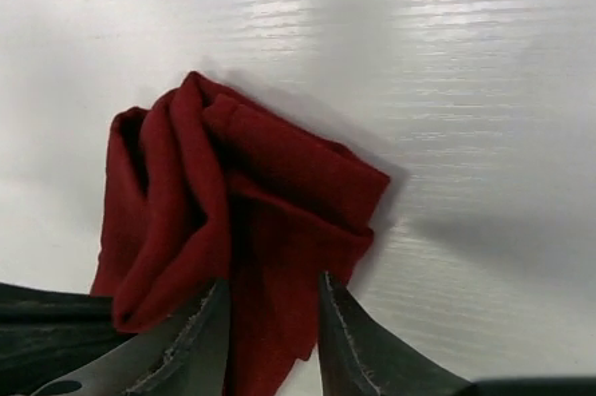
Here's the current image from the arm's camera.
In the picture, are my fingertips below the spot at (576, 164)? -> yes
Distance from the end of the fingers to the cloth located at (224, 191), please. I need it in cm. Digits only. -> 4
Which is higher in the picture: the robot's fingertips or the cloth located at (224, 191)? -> the cloth located at (224, 191)
